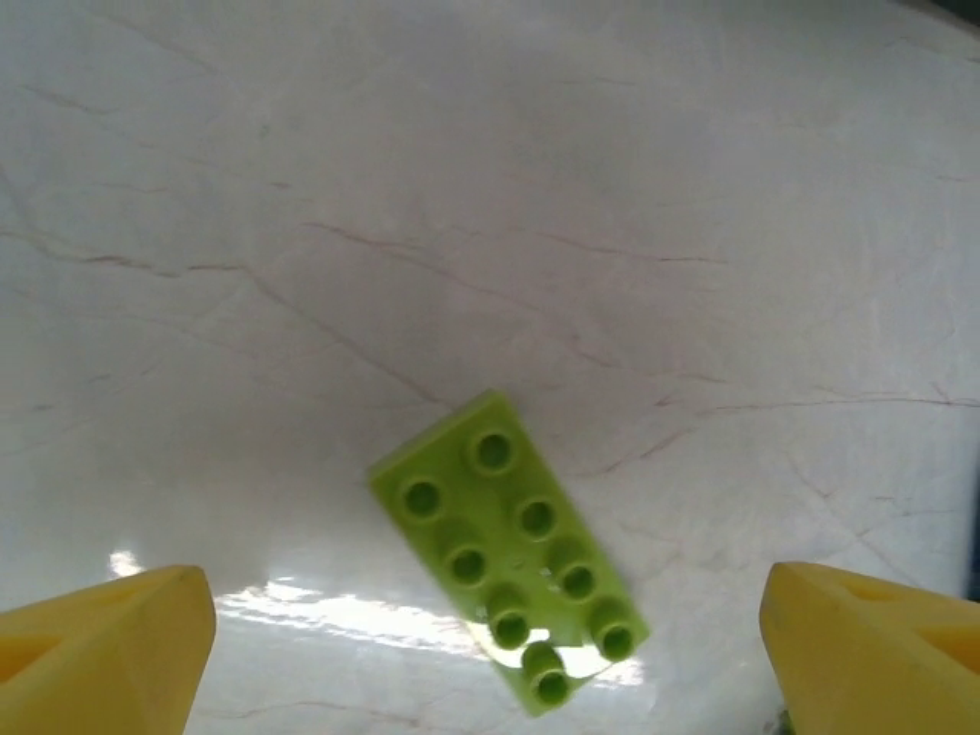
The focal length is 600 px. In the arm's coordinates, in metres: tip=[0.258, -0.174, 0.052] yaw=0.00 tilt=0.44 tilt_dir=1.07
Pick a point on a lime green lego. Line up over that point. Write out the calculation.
Lime green lego: pixel (470, 493)
Going straight down, the gripper lands at: (458, 543)
Offset right in the image ≈ 0.003 m
Offset up in the image ≈ 0.010 m
Image right, in the arm's axes = (cos(yaw), sin(yaw)) = (cos(0.00), sin(0.00)) = (1.000, 0.000)
Image up, in the arm's axes = (-sin(yaw), cos(yaw)) = (0.000, 1.000)
Move = offset right * image right + offset up * image up = 0.003 * (1.000, 0.000) + 0.010 * (0.000, 1.000) = (0.003, 0.010) m
New position = tip + move = (0.258, -0.174) + (0.003, 0.010) = (0.261, -0.164) m
Distance to move = sqrt(0.003^2 + 0.010^2) = 0.010 m
Lined up already (within 0.02 m)? 0.010 < 0.02, so yes
